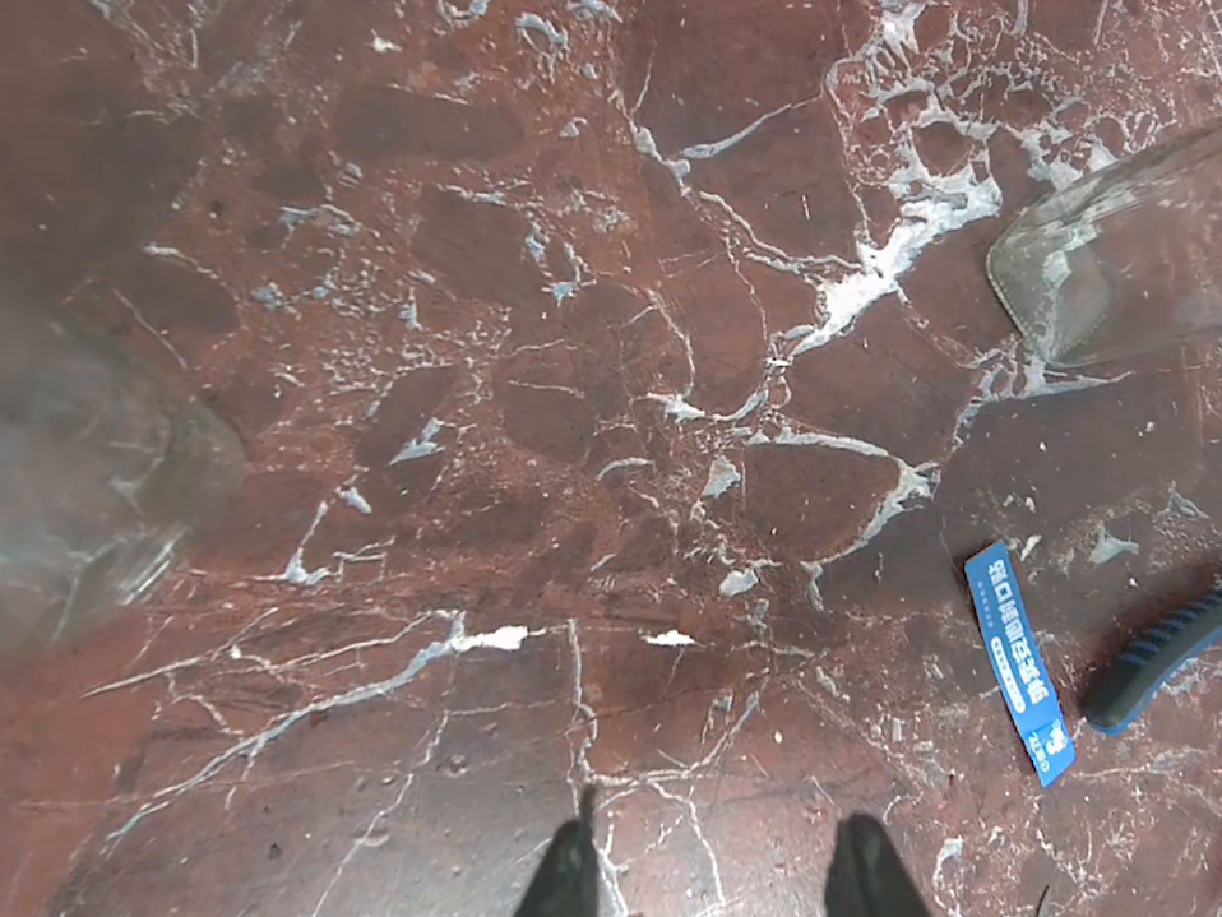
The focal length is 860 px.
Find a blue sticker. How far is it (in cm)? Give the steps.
Pixel: (1003, 616)
Endpoints: (981, 552), (1057, 778)
Apparent span = sqrt((1057 - 981)**2 + (778 - 552)**2) = 238 px
Physical span ~ 8.0 cm
Depth = focal length * physical span / apparent span = 860 * 8.0 / 238 = 28.9 cm
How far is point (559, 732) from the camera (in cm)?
25.0
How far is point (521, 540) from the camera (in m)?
0.253
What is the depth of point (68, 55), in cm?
22.6
